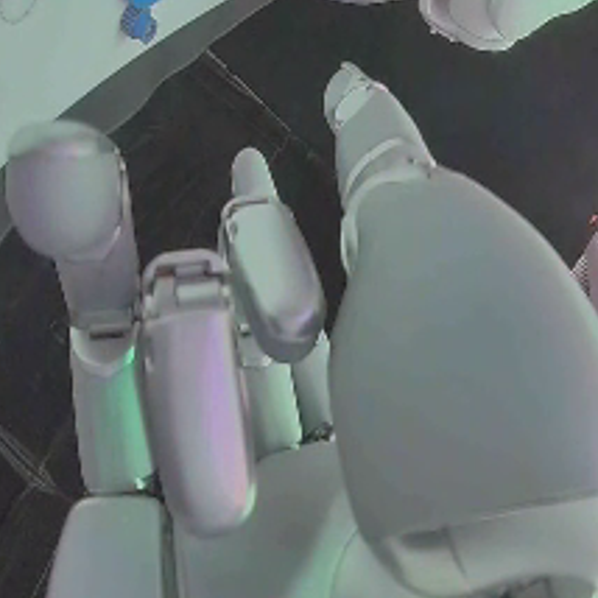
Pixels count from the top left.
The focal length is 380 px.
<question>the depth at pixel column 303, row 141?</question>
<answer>In this image, the depth of pixel column 303, row 141 is roughly 98.8 cm.</answer>
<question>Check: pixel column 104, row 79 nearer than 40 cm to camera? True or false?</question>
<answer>true</answer>
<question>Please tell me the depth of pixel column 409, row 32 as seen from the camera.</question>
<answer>From where the picture was taken, pixel column 409, row 32 is about 83.4 cm away.</answer>
